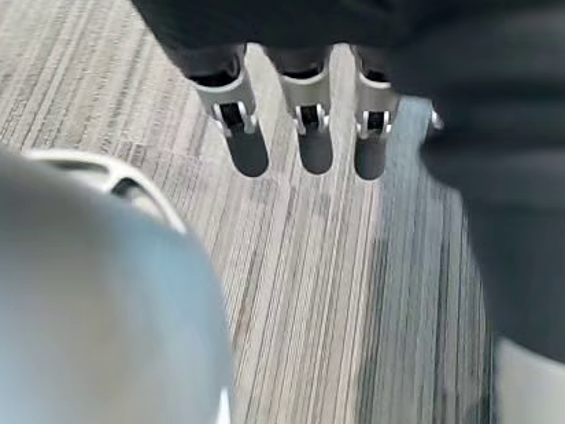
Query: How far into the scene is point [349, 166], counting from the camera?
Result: 65.5 centimeters
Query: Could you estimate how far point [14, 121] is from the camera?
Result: 57.4 centimeters
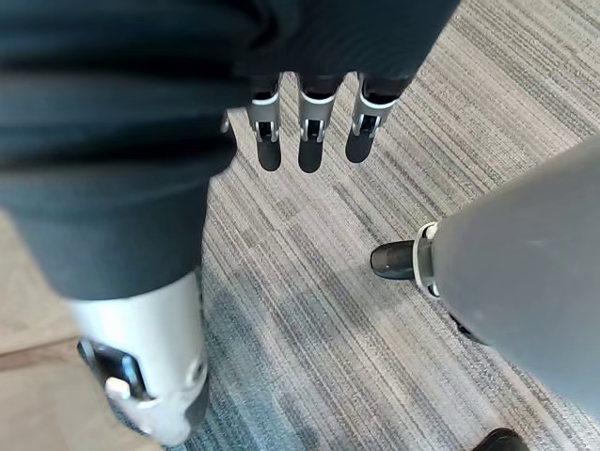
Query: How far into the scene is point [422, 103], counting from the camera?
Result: 58.9 centimeters
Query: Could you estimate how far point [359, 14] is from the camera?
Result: 6.3 centimeters
